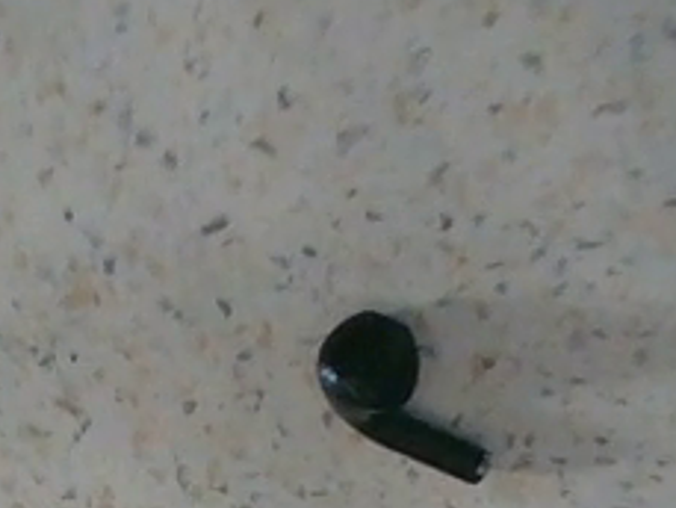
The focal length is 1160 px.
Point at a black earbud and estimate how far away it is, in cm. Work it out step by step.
Pixel: (367, 361)
Edge pixels: (342, 322), (431, 465)
Apparent size = sqrt((431 - 342)^2 + (465 - 322)^2) = 168 px
Physical size ≈ 2.7 cm
Distance from the camera = focal length * physical size / apparent size = 1160 * 2.7 / 168 = 18.6 cm
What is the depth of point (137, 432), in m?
0.188
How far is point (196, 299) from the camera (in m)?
0.183
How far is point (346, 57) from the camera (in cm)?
17.4
